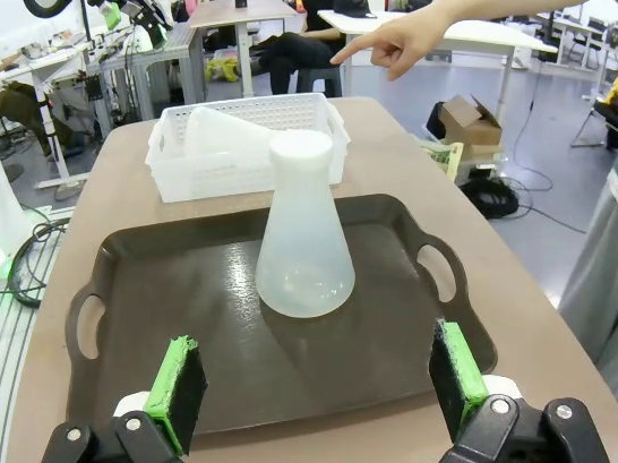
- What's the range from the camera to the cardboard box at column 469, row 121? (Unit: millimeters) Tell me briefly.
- Roughly 1980 mm from the viewpoint.
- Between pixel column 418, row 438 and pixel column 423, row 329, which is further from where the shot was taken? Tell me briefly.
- Pixel column 423, row 329 is the more distant one.
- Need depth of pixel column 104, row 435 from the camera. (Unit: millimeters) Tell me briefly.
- Somewhere near 88 mm.
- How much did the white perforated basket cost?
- The photo can't show what the basket cost.
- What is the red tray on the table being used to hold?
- The tray is dark brown rather than red, and a flask-shaped container stands on it.
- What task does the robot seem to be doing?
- Possibly picking up or moving the tray
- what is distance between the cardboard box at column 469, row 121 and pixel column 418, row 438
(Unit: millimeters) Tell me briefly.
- It comes to 1980 mm.
